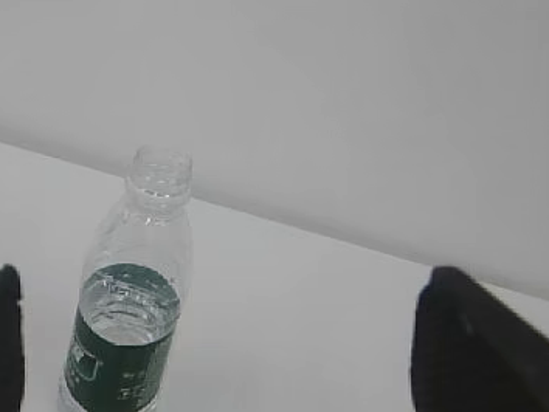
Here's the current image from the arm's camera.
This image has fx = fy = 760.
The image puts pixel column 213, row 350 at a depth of 0.521 m.
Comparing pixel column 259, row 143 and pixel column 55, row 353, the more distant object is pixel column 259, row 143.
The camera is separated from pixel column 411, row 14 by 0.564 m.
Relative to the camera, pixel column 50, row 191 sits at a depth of 0.608 m.
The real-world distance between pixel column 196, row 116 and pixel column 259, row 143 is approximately 0.058 m.
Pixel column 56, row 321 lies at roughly 0.500 m from the camera.
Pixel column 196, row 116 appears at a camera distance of 0.631 m.
